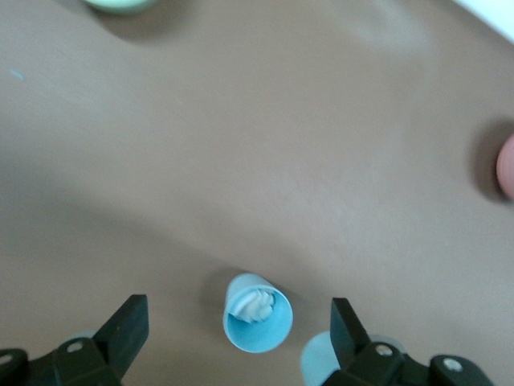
Q: Please estimate how far the sky-blue cup located at column 255, row 337 lies ahead of the gripper tips along its pointing axis.
A: 13.1 centimetres B: 8.4 centimetres C: 20.2 centimetres
A: C
Q: Gripper-frame vertical error to the sky-blue cup located at column 255, row 337?
A: down by 12.7 centimetres B: up by 12.7 centimetres
A: A
Q: To get my fingers lined up with the sky-blue cup located at column 255, row 337, which way and how far do I move sideways? [cm]
A: right by 0.5 centimetres
